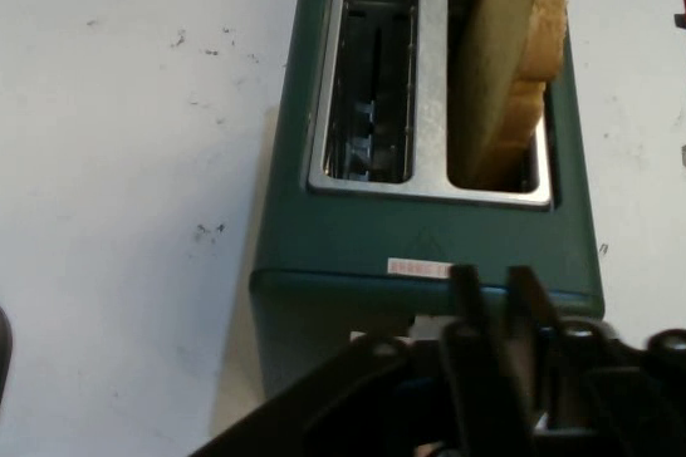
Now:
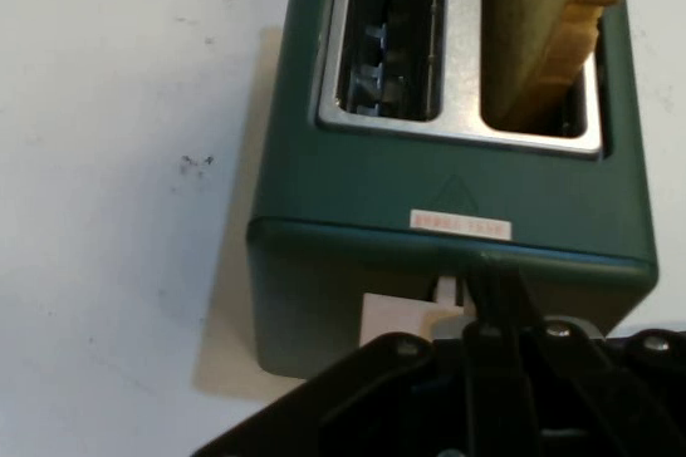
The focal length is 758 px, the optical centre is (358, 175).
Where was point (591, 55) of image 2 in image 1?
[540, 122]
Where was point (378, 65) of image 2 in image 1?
[368, 137]
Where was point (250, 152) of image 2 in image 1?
[258, 219]
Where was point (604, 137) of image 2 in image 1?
[555, 191]
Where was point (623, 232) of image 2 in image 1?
[571, 272]
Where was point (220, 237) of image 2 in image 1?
[232, 298]
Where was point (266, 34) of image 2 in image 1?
[271, 113]
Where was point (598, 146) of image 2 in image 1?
[548, 198]
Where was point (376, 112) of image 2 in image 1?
[366, 178]
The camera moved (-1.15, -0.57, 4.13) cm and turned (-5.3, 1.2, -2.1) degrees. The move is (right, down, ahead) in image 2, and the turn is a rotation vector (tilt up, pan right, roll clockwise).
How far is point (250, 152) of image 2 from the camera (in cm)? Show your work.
Match in image 1: (258, 219)
Lens distortion: small
With the camera's turn undone = (258, 219) rotated by (5.3, -1.2, 2.1) degrees = (242, 145)
Disparity in x = 242 - 250 = -8 px, too small to triangulate
Depth ≈ 42.0 cm
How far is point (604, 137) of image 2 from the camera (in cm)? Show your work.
Match in image 1: (555, 191)
Lens distortion: small
With the camera's turn undone = (555, 191) rotated by (5.3, -1.2, 2.1) degrees = (539, 128)
Disparity in x = 539 - 604 = -65 px
Pixels from centre = 539 - 358 = 181 px
Depth = (focal length * move right - pixels from centre * move ahead) / disparity = (758 * (-1.15) - 181 * 4.13) / (-65) = (-871.7 - 747.53) / (-65) = -1619.23 / (-65) = 24.9 cm
